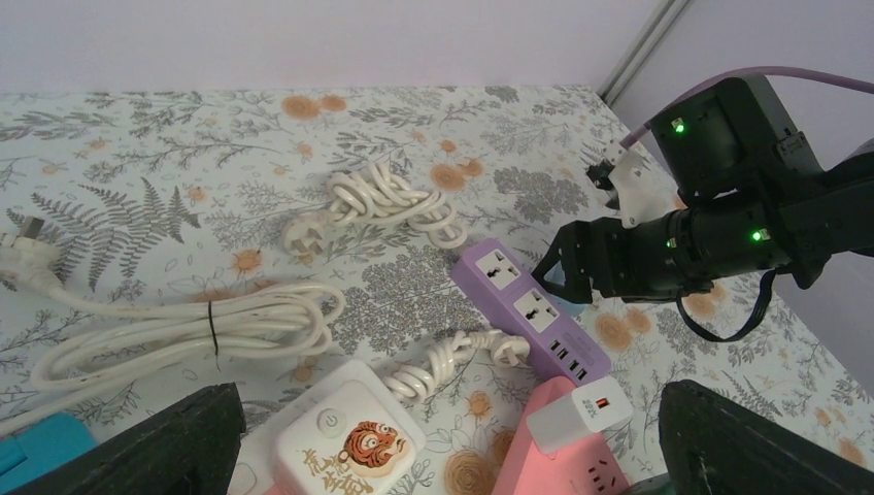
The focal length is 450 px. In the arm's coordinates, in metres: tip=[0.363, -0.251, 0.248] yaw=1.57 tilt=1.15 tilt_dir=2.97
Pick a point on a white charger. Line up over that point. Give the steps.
White charger: at (593, 407)
Going straight down, the gripper lands: below the picture
Gap right in the picture ≈ 0.153 m
Gap up in the picture ≈ 0.066 m
Picture right, in the arm's axes = (cos(yaw), sin(yaw)) = (cos(1.57), sin(1.57)) = (0.001, 1.000)
Picture up, in the arm's axes = (-sin(yaw), cos(yaw)) = (-1.000, 0.001)
Move = gap right · picture right + gap up · picture up = 0.153 · (0.001, 1.000) + 0.066 · (-1.000, 0.001) = (-0.066, 0.153) m
Target = tip + move = (0.363, -0.251) + (-0.066, 0.153) = (0.297, -0.098) m
Length of the move = √((-0.066)² + 0.153²) = 0.167 m
Lined up to begin with (within 0.02 m)? 0.167 ≥ 0.02, so no
